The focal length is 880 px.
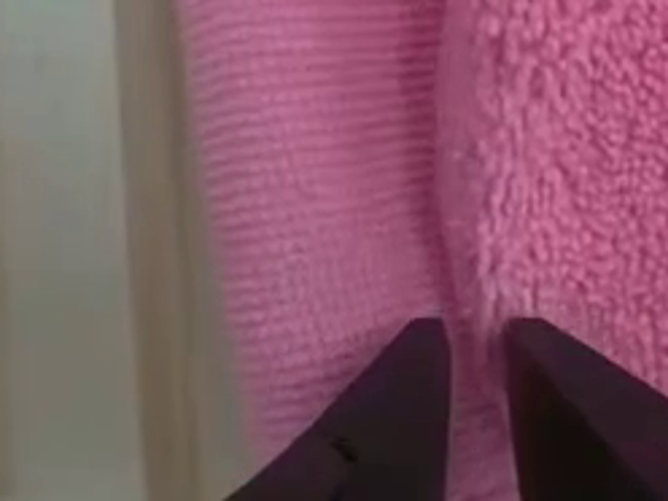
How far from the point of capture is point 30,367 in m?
0.117

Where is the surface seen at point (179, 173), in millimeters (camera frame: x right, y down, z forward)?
(-20, -10, 118)

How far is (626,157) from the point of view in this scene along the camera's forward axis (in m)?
0.116

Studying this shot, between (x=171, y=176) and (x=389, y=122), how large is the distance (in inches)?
1.18

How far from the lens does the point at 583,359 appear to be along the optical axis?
0.297 feet

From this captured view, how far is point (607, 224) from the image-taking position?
0.379 feet

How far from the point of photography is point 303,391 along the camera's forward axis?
0.114 m

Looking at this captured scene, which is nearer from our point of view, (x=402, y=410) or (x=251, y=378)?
(x=402, y=410)

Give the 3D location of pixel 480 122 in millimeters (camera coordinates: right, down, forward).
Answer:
(19, -17, 113)

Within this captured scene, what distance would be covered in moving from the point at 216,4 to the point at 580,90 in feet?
0.162

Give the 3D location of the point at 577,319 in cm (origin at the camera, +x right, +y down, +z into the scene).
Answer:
(3.2, 0.9, 11.5)

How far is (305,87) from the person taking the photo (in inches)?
4.55

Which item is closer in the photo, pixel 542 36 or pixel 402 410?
pixel 402 410

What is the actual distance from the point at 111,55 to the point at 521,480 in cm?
7.4

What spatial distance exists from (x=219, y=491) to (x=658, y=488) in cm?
7.0

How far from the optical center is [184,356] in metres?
0.119

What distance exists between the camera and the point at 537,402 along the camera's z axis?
90 mm

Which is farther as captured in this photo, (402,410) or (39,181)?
(39,181)

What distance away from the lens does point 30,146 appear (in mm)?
116

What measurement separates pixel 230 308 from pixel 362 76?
1.40 inches

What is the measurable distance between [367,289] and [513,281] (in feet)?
0.063
